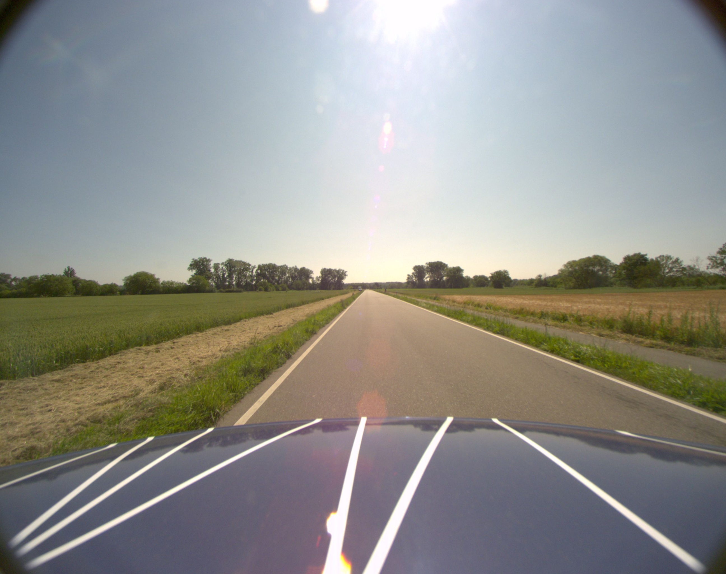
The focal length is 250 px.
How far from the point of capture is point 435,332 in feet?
31.2

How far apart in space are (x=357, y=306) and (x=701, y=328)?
18.7 m

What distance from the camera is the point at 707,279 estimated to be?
225ft

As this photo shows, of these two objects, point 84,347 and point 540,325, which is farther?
point 540,325

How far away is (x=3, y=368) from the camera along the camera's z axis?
6.00 m

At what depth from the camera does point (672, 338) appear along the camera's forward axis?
7916mm

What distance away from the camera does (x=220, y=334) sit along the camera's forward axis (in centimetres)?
1258

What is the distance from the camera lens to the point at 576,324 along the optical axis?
1126 cm

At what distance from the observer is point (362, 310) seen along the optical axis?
59.5 ft

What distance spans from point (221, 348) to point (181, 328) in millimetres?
3872

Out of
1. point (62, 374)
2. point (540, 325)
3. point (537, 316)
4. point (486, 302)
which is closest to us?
point (62, 374)

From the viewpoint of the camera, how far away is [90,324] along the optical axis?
14192mm

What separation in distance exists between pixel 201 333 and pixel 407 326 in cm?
1019

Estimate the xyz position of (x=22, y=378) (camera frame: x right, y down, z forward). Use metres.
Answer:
(-8.34, 2.15, 6.21)

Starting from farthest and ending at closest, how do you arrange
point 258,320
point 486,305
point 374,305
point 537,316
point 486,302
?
point 486,302, point 374,305, point 486,305, point 258,320, point 537,316

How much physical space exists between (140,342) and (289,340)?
23.0 ft

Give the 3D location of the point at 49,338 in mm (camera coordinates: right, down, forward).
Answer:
(-11957, 1851, 9698)

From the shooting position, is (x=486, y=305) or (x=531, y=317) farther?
(x=486, y=305)

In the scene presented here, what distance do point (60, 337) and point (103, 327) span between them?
3.67 m

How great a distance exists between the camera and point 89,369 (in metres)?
7.23

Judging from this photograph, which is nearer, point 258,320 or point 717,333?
point 717,333

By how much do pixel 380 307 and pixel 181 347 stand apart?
1413cm

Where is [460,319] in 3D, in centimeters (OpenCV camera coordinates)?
(469, 144, 1239)
